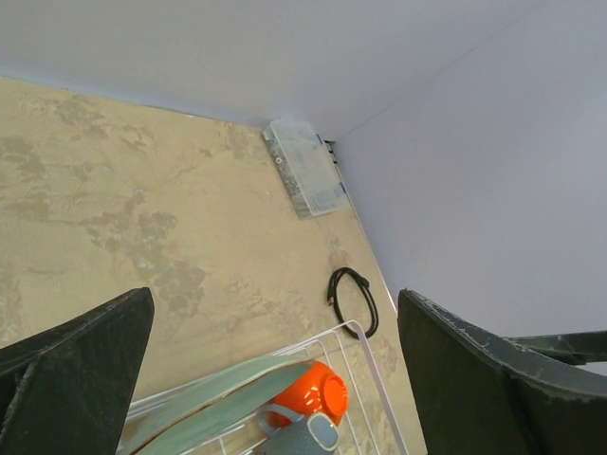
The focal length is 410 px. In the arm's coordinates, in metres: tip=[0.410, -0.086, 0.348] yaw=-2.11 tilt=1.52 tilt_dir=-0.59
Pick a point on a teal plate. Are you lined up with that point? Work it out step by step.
Teal plate: pixel (219, 384)
Where the gripper would land if lowered vertically: (4, 433)
Gap right in the picture ≈ 0.099 m
Gap up in the picture ≈ 0.028 m
Picture right, in the arm's axes = (cos(yaw), sin(yaw)) = (cos(-2.11), sin(-2.11)) = (-0.513, -0.858)
Picture up, in the arm's axes = (-sin(yaw), cos(yaw)) = (0.858, -0.513)
Move = gap right · picture right + gap up · picture up = 0.099 · (-0.513, -0.858) + 0.028 · (0.858, -0.513) = (-0.027, -0.099) m
Target = tip + move = (0.410, -0.086) + (-0.027, -0.099) = (0.383, -0.185) m
Distance to move = √((-0.027)² + (-0.099)²) = 0.103 m
Lined up (within 0.02 m)? 0.103 ≥ 0.02, so no
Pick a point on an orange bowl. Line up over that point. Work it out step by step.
Orange bowl: pixel (317, 393)
Where the gripper would land if lowered vertically: (4, 433)
Gap right in the picture ≈ 0.309 m
Gap up in the picture ≈ 0.081 m
Picture right, in the arm's axes = (cos(yaw), sin(yaw)) = (cos(-2.11), sin(-2.11)) = (-0.513, -0.858)
Picture up, in the arm's axes = (-sin(yaw), cos(yaw)) = (0.858, -0.513)
Move = gap right · picture right + gap up · picture up = 0.309 · (-0.513, -0.858) + 0.081 · (0.858, -0.513) = (-0.089, -0.307) m
Target = tip + move = (0.410, -0.086) + (-0.089, -0.307) = (0.321, -0.393) m
Distance to move = √((-0.089)² + (-0.307)²) = 0.320 m
Lined up before the move (within 0.02 m)? 0.320 ≥ 0.02, so no
